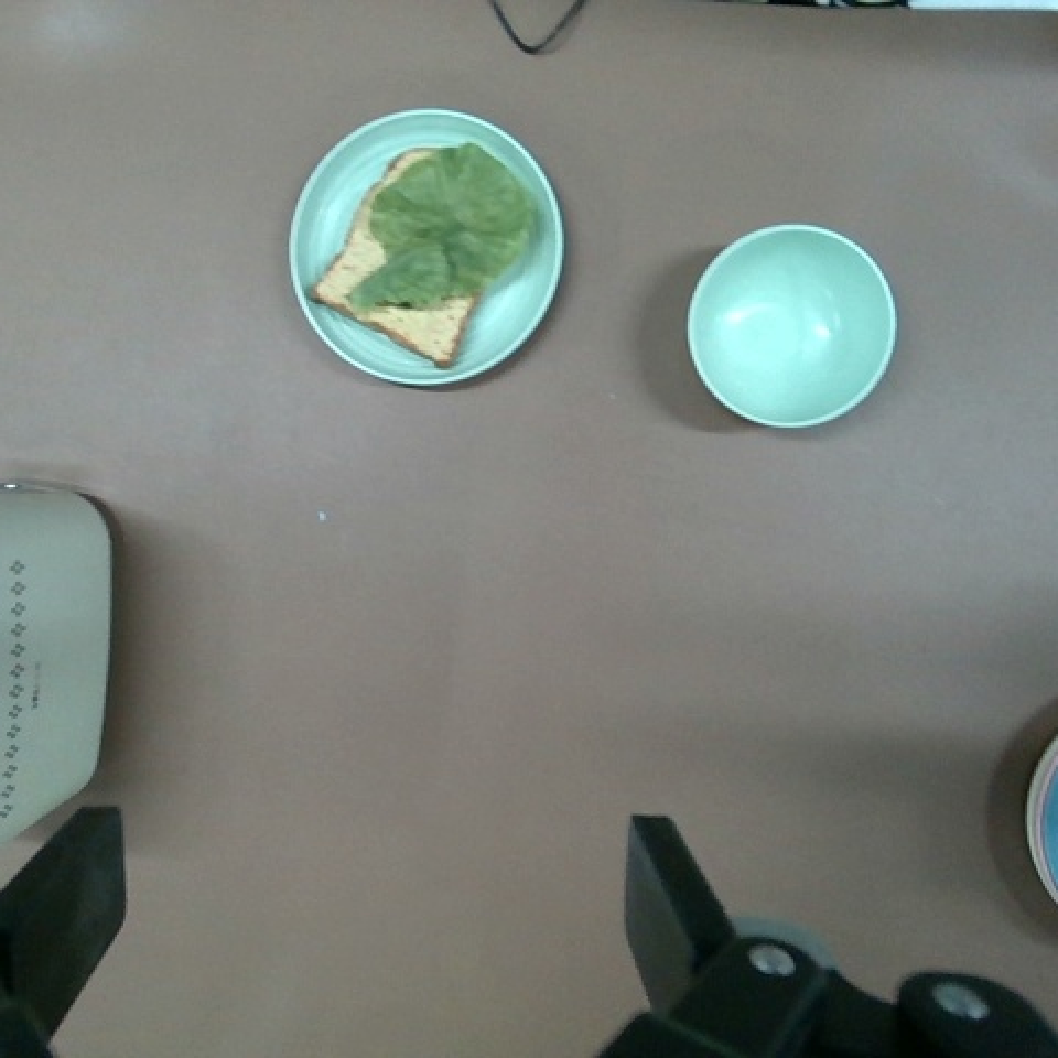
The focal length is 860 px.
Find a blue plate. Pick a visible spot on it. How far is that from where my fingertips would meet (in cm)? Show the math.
Where the fingertips would meet: at (376, 861), depth ≈ 16.4 cm
Blue plate: at (514, 307), depth ≈ 63.3 cm
Forward = object depth - fingertip depth = 63.3 - 16.4 = 46.9 cm
Right of the fingertips ≈ 7.3 cm
Down from the fingertips ≈ -23.3 cm
Total distance = √(forward² + right² + down²) = √(46.9² + 7.3² + (-23.3)²) = 52.9 cm
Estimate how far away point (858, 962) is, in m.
0.637
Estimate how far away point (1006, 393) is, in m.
0.608
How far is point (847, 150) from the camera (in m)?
0.611
